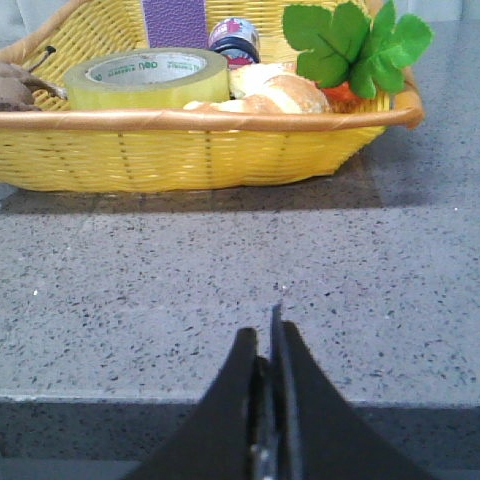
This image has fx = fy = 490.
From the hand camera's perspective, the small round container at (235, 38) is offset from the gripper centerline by 7 cm up.
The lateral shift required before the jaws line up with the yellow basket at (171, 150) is 5 cm left.
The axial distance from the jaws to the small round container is 35 cm.
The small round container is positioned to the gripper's left.
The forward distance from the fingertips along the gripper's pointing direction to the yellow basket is 17 cm.
